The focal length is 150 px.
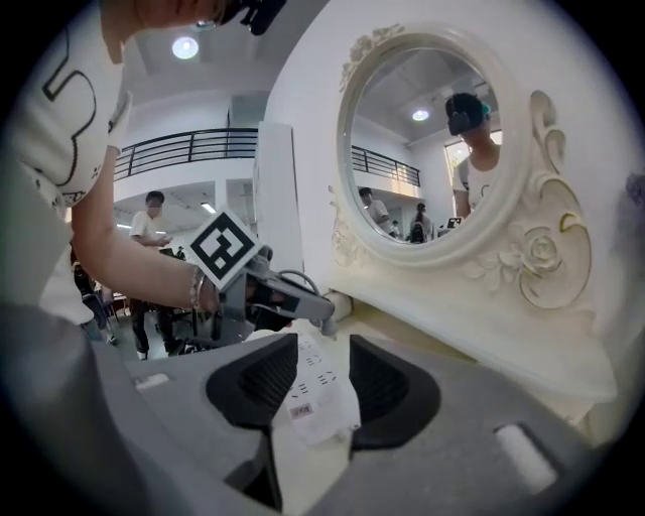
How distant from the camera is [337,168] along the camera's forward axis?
492 mm

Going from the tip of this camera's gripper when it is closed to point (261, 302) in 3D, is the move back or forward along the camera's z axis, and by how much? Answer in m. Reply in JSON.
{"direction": "forward", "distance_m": 0.056}

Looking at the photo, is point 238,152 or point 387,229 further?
point 238,152

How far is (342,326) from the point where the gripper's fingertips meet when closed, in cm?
28.4

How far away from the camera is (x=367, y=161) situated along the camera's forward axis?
42.0cm

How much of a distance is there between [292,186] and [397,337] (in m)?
1.073

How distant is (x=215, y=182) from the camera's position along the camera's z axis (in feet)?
7.978

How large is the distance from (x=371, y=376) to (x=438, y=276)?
27.2 cm

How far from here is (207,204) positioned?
344.5 cm

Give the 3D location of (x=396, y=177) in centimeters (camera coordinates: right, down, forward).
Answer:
(18.6, -21.0, 34.8)

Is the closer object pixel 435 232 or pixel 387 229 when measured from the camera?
pixel 435 232

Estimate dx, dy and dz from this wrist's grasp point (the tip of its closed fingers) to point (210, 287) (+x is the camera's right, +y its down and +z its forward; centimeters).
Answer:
(-12.3, -2.0, 4.0)

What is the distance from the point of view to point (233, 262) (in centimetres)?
13.5

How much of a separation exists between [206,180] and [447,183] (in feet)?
11.744

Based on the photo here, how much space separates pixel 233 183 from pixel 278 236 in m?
2.868

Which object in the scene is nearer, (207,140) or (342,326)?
(342,326)

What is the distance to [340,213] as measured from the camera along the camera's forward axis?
1.756ft

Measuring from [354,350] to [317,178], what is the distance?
748mm

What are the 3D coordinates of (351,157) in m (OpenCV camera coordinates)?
(0.090, -0.350, 0.468)

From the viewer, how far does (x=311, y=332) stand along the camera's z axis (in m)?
0.348

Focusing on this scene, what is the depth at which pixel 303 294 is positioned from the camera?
179 mm

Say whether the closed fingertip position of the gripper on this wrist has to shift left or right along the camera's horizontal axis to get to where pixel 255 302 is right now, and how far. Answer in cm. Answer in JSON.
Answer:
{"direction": "left", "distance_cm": 7.2}

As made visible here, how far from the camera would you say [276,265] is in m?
1.009

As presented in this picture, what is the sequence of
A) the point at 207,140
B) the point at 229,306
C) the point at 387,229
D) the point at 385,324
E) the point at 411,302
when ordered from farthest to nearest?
the point at 207,140, the point at 387,229, the point at 385,324, the point at 411,302, the point at 229,306

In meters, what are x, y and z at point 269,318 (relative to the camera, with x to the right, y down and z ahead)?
(-0.081, 0.088, 0.205)

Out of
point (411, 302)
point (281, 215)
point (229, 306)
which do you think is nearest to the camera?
point (229, 306)

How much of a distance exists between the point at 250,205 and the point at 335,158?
380.0 centimetres
